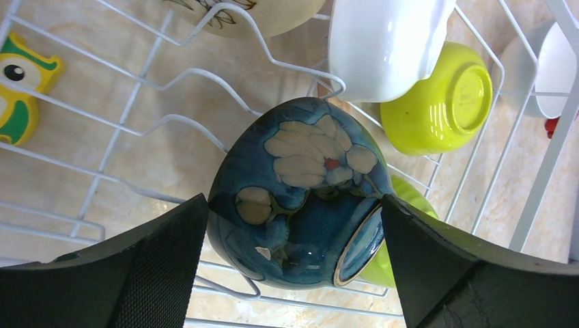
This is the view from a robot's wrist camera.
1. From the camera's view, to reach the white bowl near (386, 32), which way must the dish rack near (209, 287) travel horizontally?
right
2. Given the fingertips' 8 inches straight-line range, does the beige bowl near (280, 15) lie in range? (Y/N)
Y
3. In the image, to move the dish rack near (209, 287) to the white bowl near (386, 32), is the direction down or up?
up
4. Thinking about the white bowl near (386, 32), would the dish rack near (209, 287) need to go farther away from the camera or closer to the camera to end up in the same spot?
closer
